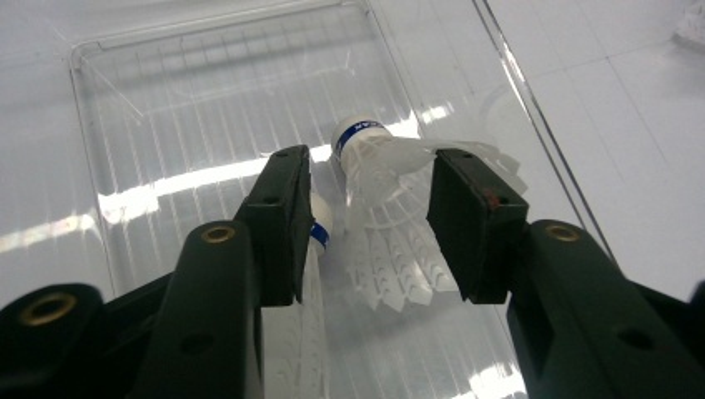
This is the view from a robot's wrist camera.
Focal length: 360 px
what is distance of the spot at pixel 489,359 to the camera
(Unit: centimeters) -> Approximately 16.0 centimeters.
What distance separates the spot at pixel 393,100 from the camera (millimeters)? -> Approximately 188 millimeters.
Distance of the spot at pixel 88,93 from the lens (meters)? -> Approximately 0.169 meters.
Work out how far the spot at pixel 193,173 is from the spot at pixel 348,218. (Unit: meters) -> Approximately 0.074 meters.
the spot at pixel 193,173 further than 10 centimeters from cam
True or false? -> True.
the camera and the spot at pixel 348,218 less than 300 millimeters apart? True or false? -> True.
